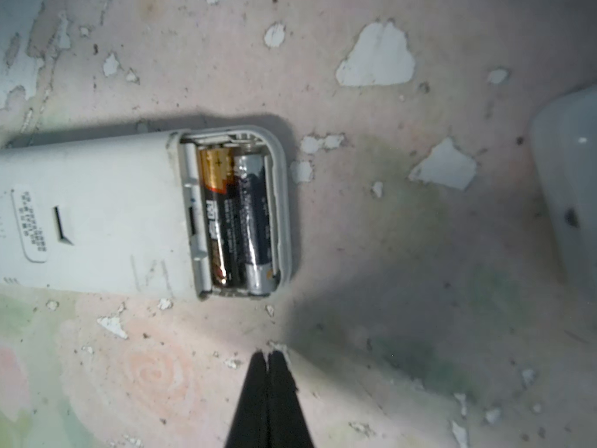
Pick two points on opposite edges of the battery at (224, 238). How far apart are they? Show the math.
Real span: about 4.3 cm
Endpoints: (215, 148), (230, 287)
Span in pixels = sqrt((230 - 215)^2 + (287 - 148)^2) = 140 px
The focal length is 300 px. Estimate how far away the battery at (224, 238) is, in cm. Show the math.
Distance = focal length * real span / span in pixels = 300 * 4.3 / 140 = 9.2 cm
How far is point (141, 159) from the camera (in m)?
0.095
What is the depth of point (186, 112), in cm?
10.6
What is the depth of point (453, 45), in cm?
8.1
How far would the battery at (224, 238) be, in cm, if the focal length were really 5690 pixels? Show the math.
Distance = focal length * real span / span in pixels = 5690 * 4.3 / 140 = 174.8 cm
